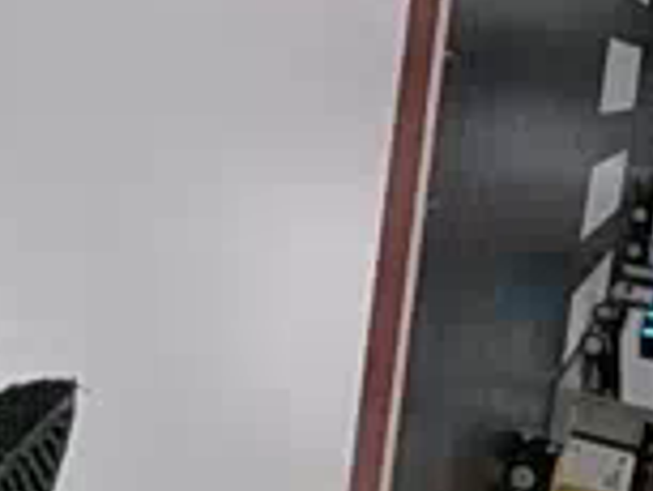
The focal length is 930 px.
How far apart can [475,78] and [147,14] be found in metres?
3.398

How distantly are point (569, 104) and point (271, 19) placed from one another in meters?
5.265

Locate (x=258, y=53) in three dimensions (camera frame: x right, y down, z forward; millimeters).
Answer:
(-27, -80, 384)

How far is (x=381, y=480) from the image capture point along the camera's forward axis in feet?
11.322

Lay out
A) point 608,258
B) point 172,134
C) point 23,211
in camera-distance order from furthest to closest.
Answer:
point 608,258 → point 172,134 → point 23,211

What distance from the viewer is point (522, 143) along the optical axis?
14.842 ft

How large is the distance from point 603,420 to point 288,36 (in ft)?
21.085

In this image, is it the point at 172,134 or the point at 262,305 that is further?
the point at 262,305

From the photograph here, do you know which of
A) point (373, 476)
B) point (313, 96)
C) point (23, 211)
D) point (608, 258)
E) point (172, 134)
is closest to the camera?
point (23, 211)

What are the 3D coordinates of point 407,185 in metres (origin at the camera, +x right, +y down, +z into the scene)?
(0.280, -0.206, 3.118)

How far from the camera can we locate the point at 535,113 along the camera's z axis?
4599 mm

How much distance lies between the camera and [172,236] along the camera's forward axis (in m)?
0.360

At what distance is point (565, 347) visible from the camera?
22.071ft

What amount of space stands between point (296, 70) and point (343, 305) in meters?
0.153

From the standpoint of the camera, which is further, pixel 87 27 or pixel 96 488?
pixel 96 488

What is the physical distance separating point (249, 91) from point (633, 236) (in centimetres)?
951.0

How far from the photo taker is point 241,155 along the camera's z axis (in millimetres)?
390

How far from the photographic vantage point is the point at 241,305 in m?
0.418

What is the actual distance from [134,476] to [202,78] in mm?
153

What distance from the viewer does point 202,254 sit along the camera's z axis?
0.381 m

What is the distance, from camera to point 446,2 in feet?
10.042

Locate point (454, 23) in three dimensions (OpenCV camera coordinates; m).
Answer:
(0.466, -0.807, 3.266)

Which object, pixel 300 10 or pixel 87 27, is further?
pixel 300 10
